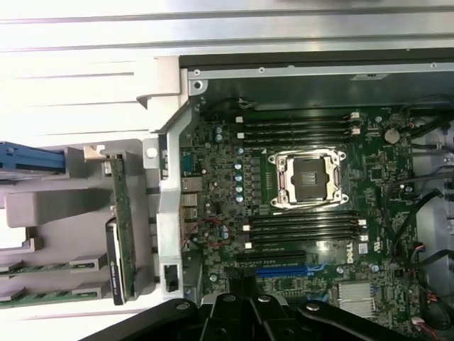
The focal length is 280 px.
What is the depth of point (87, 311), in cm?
37.0
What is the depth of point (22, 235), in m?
0.352
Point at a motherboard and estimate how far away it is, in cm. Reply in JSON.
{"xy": [284, 187], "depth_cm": 35.7}
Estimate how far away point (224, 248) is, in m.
0.359
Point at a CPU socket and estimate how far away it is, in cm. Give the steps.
Location: (308, 173)
Edges: (306, 150), (310, 207)
Apparent size = √((310 − 306)² + (207 − 150)²) = 57 px
Real size ≈ 7.3 cm
Distance from the camera = focal length × real size / apparent size = 280 × 7.3 / 57 = 35.9 cm
